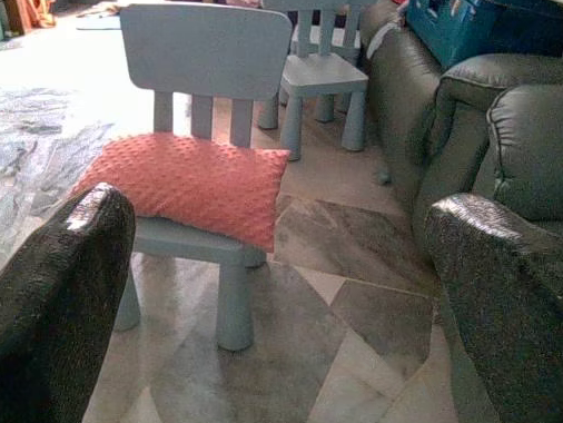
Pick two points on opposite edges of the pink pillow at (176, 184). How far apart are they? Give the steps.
Physical size ≈ 40.1 cm
Opposite edges: (87, 170), (274, 200)
Size in pixels = √((274 − 87)² + (200 − 170)²) = 189 px
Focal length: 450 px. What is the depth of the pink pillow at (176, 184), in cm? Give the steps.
Depth = focal length × physical size ÷ size in pixels = 450 × 40.1 ÷ 189 = 95.5 cm
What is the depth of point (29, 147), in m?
1.69
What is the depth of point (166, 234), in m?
0.87
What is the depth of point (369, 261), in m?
1.23
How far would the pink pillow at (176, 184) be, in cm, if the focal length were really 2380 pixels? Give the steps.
Depth = focal length × physical size ÷ size in pixels = 2380 × 40.1 ÷ 189 = 505.0 cm
